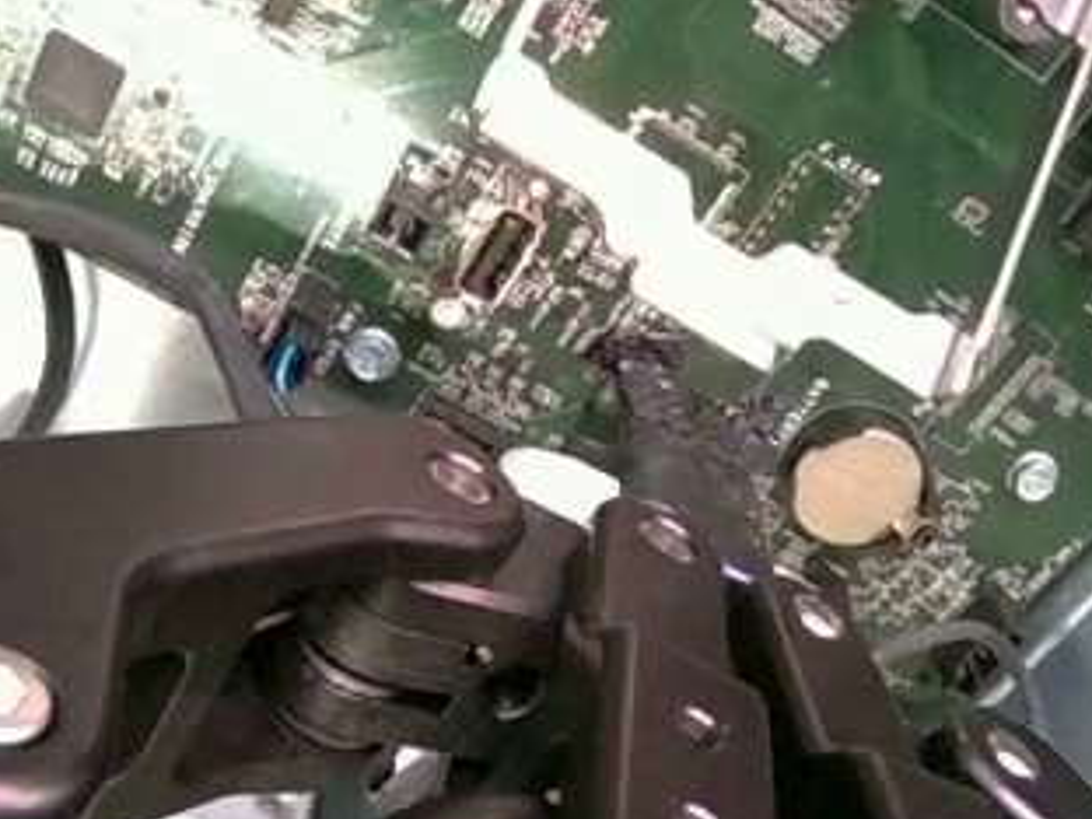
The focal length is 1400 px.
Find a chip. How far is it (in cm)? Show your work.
Pixel: (71, 92)
Edge pixels: (34, 67), (112, 106)
Size in the image = sqrt((112 - 34)^2 + (106 - 67)^2) = 87 px
Real size ≈ 1.1 cm
Distance from the camera = focal length * real size / size in the image = 1400 * 1.1 / 87 = 17.7 cm
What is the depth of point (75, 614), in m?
0.079
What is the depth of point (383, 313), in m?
0.199
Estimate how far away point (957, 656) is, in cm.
22.3
